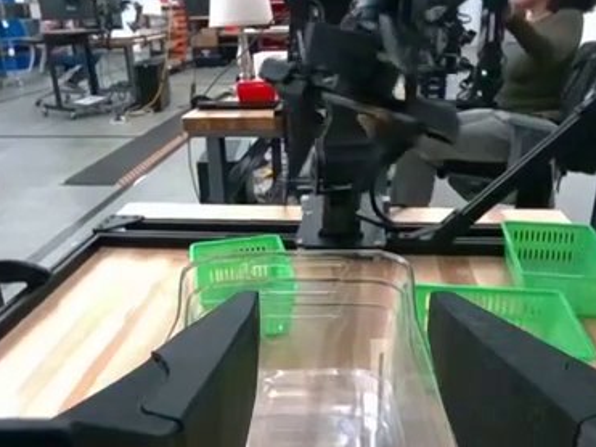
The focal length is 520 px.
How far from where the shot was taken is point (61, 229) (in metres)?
3.062

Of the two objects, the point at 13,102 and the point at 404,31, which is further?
the point at 13,102

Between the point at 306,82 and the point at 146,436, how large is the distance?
1.529 feet

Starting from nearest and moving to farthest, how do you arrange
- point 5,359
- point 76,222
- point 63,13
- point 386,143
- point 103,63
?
1. point 386,143
2. point 5,359
3. point 76,222
4. point 63,13
5. point 103,63

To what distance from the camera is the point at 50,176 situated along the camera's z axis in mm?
3952

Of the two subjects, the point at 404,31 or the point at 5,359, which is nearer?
the point at 404,31

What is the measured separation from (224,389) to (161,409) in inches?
0.59

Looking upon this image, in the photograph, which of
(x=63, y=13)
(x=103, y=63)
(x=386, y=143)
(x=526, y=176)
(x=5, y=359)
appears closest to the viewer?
(x=386, y=143)

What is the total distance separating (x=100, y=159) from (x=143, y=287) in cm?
390.0

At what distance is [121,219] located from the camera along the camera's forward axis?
34.20 inches

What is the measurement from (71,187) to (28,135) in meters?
1.768

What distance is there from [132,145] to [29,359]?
14.186 ft

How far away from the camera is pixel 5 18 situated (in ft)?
17.560

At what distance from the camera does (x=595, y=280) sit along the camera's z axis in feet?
1.832

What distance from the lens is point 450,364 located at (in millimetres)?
93

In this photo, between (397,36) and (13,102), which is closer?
(397,36)

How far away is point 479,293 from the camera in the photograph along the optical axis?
1.760 feet

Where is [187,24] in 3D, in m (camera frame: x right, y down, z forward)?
(-1.128, -2.021, 5.310)

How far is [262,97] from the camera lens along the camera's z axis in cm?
189.7

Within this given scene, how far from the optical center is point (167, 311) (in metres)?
0.636

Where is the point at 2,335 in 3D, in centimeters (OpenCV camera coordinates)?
(-33.7, 12.7, 59.4)

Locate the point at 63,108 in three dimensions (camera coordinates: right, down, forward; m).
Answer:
(-2.497, -1.224, 5.559)

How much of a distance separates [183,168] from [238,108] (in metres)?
2.185
